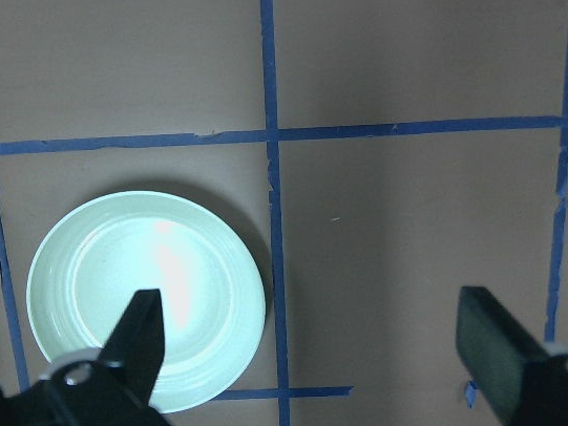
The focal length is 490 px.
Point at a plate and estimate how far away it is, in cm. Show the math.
Location: (126, 241)
Edges: (41, 244), (257, 344)
Size in the image = √((257 − 41)² + (344 − 244)²) = 238 px
Physical size ≈ 19.5 cm
Distance = focal length × physical size ÷ size in the image = 490 × 19.5 ÷ 238 = 40.1 cm
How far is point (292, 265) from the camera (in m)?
0.42
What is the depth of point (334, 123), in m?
0.40
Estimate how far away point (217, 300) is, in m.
0.42
